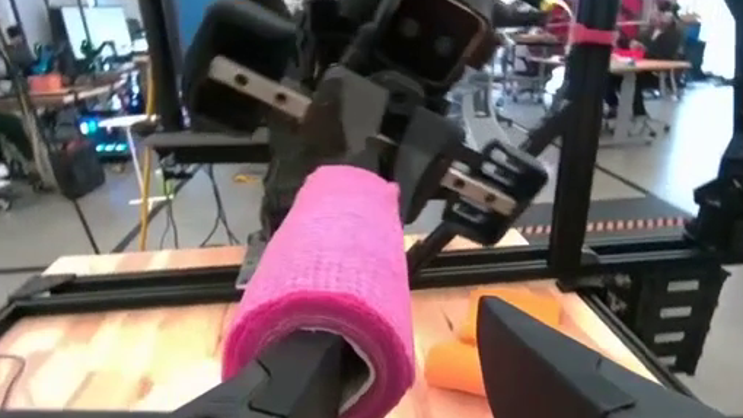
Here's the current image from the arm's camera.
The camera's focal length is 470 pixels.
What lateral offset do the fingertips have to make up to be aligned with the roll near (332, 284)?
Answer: 1.7 centimetres to the left.
